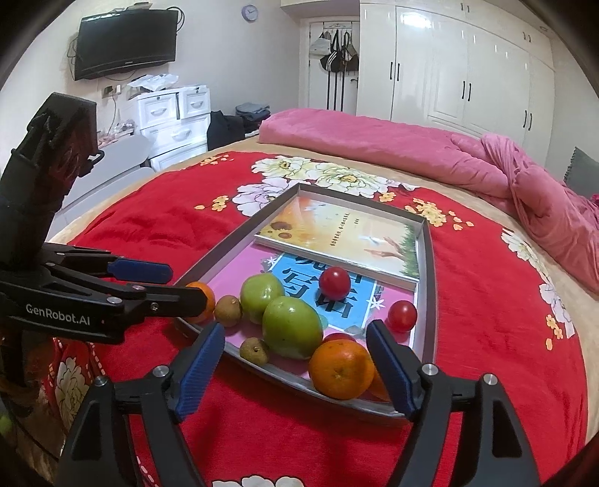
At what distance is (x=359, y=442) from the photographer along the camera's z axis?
0.396 feet

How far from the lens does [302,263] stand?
0.853 feet

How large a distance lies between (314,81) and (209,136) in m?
2.268

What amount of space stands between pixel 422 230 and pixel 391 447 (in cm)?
29.2

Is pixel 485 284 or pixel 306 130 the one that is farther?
pixel 306 130

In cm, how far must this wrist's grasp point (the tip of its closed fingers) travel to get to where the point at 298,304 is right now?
2.7

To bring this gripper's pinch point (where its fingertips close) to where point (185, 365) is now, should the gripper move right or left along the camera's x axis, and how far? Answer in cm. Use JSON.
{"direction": "left", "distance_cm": 4.3}

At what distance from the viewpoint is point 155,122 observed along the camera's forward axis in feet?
3.153

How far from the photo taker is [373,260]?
0.254 m

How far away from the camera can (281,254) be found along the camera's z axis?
27.2 centimetres

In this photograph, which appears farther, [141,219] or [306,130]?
[306,130]

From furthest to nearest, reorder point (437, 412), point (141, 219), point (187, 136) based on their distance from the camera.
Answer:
1. point (187, 136)
2. point (141, 219)
3. point (437, 412)

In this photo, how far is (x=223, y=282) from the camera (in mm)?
232

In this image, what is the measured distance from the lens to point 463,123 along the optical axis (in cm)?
162.7

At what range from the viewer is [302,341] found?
0.146 meters

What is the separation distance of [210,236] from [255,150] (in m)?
0.525

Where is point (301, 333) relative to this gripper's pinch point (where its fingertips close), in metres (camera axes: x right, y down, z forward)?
(0.002, 0.011, 0.016)

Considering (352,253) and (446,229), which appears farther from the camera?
(446,229)

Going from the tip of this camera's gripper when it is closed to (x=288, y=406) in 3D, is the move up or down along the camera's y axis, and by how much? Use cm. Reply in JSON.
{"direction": "down", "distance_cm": 6.9}

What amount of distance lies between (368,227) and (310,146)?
1.658 feet

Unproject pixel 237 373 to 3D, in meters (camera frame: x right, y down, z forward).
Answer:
(-0.047, 0.088, 0.162)

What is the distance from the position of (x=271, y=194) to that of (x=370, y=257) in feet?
0.720

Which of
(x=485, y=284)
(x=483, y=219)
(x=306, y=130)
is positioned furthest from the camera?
(x=306, y=130)

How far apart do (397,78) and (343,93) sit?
1.027m

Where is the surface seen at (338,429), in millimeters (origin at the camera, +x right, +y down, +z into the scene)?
(29, 119, 130)

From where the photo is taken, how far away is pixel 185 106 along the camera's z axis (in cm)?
106.5

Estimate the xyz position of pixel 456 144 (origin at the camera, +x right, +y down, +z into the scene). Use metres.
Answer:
(0.772, -0.572, 0.804)
